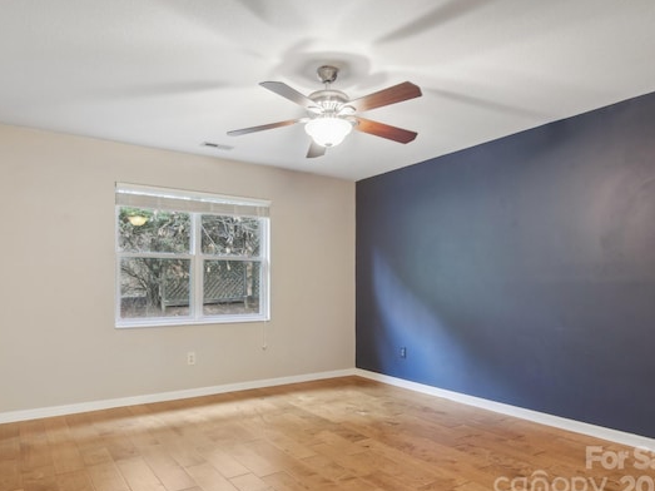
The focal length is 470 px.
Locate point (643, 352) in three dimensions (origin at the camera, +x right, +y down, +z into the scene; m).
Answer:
(2.13, 0.73, 3.25)

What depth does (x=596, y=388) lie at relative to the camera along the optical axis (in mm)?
3467

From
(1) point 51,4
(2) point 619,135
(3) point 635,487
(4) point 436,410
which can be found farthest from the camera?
(4) point 436,410

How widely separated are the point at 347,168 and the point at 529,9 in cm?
306

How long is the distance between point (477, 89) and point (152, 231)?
310cm

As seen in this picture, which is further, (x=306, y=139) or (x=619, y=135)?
(x=306, y=139)

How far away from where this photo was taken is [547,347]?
12.4ft

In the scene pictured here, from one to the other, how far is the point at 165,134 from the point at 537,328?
346 centimetres

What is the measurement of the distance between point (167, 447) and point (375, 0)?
2.93 metres

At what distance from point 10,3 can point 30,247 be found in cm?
226

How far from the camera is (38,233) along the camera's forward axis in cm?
381

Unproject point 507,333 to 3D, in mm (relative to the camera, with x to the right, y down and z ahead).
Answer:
(1533, 754, 4062)

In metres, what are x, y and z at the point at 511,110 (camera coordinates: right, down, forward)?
(1.34, -0.98, 3.52)

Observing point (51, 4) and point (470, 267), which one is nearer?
point (51, 4)

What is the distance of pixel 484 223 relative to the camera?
14.2ft

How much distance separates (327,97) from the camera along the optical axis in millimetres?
2802

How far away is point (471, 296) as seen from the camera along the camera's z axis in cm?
439

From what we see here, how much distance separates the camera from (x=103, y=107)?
3348 millimetres

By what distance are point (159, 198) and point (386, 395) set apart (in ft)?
9.49

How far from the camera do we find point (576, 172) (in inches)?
144

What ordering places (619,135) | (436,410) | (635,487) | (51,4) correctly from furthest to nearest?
(436,410) → (619,135) → (635,487) → (51,4)

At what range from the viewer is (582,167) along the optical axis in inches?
142

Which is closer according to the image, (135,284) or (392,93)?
(392,93)
